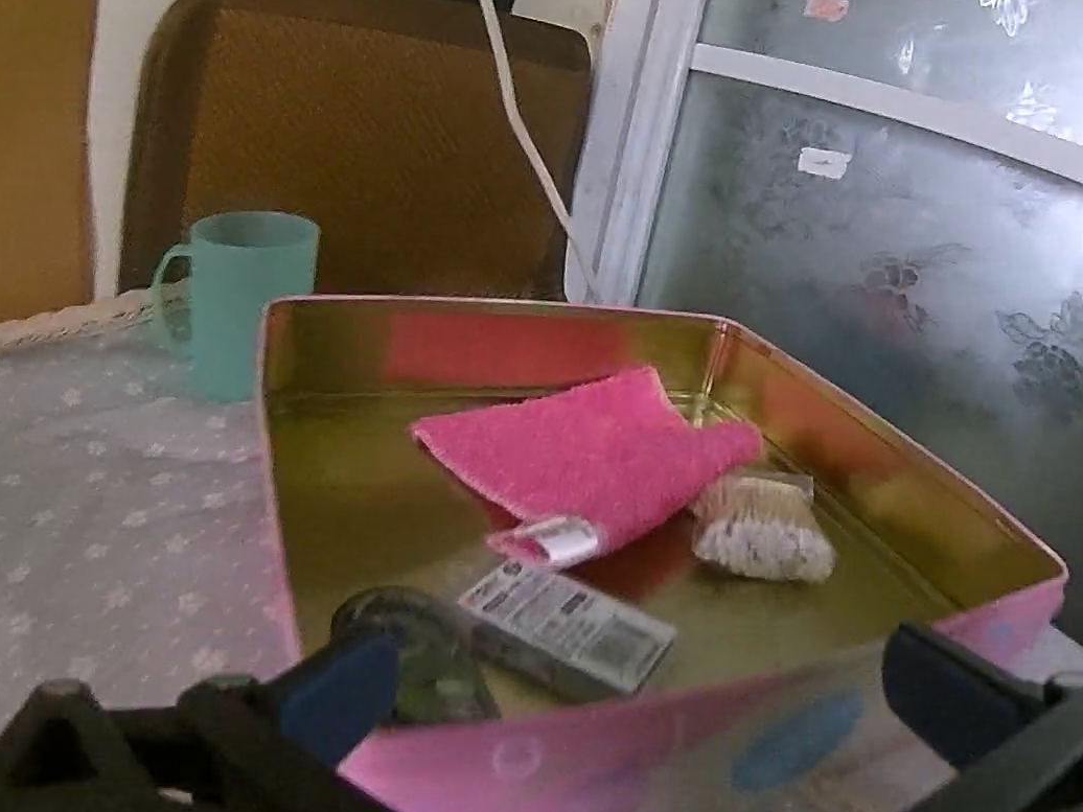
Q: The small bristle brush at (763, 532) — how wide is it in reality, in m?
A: Approx. 0.062 m.
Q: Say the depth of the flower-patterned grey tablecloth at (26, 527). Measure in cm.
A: Approx. 26.0 cm.
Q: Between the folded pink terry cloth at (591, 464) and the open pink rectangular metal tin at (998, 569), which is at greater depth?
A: The folded pink terry cloth.
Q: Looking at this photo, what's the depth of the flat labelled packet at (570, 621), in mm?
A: Approx. 281 mm.
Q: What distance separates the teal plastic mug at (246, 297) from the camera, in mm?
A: Approx. 385 mm.
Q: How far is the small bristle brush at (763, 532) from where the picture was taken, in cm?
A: Approx. 35.6 cm.
